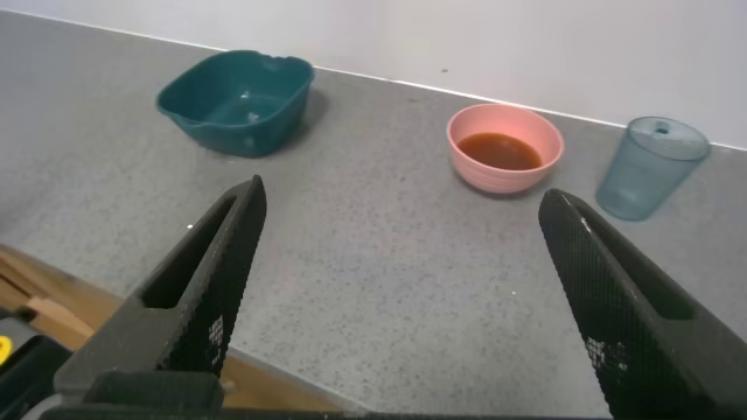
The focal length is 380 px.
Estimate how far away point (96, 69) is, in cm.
79.7
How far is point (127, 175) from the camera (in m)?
0.571
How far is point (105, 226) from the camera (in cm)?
50.4
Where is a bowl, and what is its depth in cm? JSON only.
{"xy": [503, 173], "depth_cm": 44.9}
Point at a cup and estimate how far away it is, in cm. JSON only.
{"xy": [650, 167], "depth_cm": 42.2}
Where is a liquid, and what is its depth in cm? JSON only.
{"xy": [502, 148], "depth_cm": 55.3}
